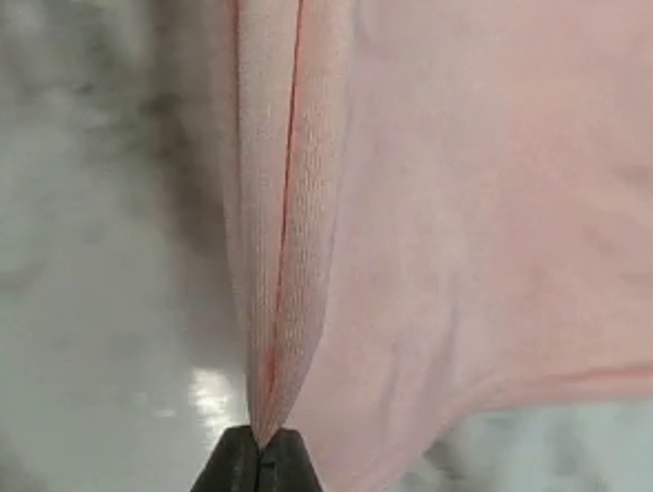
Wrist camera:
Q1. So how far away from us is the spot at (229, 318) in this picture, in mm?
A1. 223 millimeters

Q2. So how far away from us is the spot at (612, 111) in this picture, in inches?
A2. 9.6 inches

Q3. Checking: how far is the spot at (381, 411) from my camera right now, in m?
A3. 0.233 meters

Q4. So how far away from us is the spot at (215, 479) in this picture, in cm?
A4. 11.4 centimeters

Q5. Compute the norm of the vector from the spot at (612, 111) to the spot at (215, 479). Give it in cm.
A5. 17.2 centimeters

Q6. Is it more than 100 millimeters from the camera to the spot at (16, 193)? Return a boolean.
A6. True

